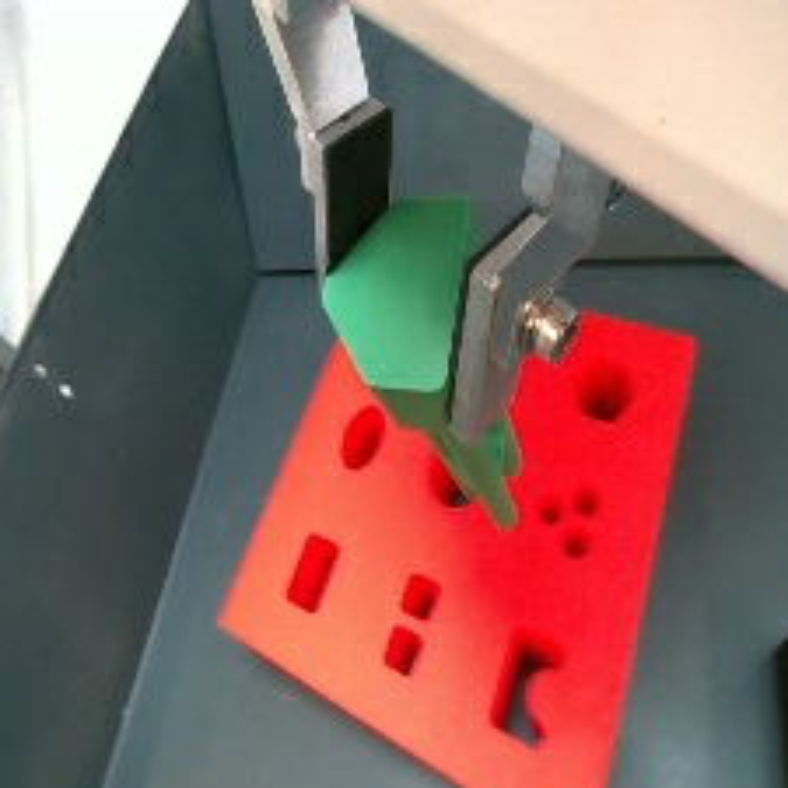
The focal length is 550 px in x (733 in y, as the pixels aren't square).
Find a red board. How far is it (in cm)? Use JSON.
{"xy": [502, 660], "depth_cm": 29.1}
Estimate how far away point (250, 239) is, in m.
0.52
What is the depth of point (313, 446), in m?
0.38
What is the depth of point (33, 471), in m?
0.36
